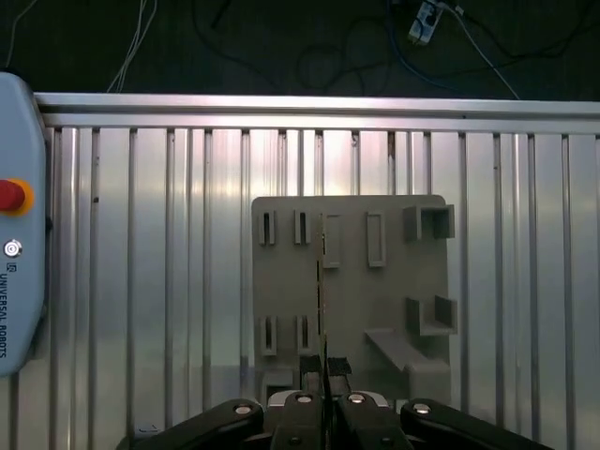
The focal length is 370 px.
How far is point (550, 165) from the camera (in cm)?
41.1
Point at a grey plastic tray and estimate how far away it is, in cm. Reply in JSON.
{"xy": [384, 300], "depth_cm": 39.0}
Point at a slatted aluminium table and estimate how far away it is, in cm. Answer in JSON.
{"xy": [169, 281], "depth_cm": 39.3}
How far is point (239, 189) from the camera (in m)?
0.398
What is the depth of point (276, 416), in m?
0.109
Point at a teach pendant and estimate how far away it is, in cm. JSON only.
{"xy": [19, 281], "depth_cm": 35.2}
